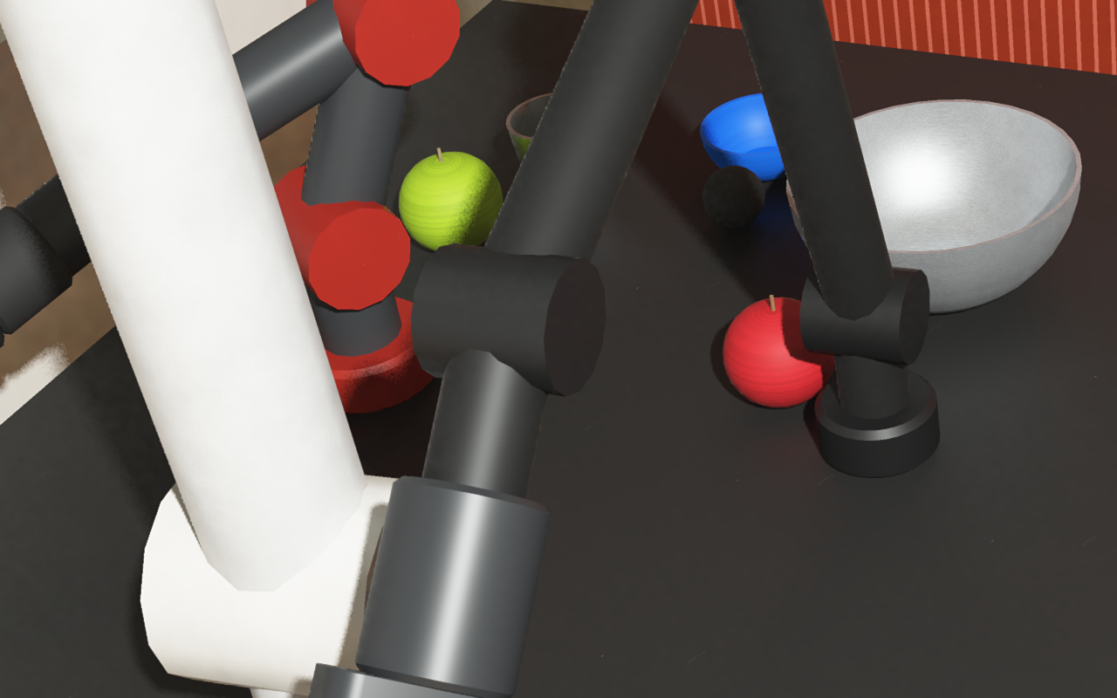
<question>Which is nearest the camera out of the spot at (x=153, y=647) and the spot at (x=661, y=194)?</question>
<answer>The spot at (x=153, y=647)</answer>
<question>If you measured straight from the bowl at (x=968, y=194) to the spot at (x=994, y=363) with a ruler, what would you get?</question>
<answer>0.16 m</answer>
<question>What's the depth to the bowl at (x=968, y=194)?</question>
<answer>1.50 m</answer>
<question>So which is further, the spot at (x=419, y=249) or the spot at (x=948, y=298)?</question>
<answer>The spot at (x=419, y=249)</answer>
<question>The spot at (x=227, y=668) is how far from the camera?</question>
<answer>1.02 m</answer>
